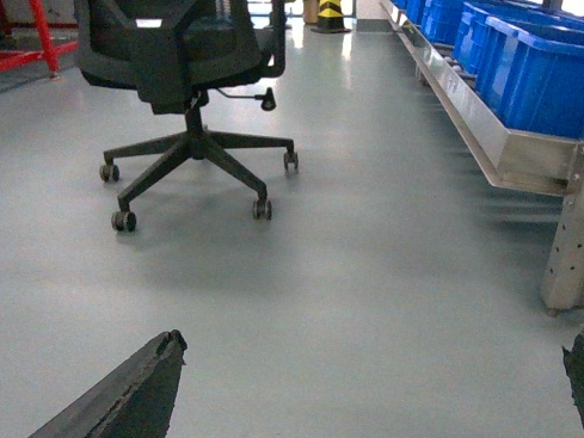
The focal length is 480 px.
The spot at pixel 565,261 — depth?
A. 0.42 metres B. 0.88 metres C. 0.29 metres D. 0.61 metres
B.
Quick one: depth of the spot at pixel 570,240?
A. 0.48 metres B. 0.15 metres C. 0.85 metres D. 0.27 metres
C.
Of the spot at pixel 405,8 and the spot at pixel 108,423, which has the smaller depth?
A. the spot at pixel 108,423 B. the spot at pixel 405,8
A.
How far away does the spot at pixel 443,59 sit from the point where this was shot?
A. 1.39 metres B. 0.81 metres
A.
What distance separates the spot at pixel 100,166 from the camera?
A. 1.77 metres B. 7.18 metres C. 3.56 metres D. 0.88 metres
A.
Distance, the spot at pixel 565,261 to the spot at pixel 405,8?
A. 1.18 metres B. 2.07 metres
B.
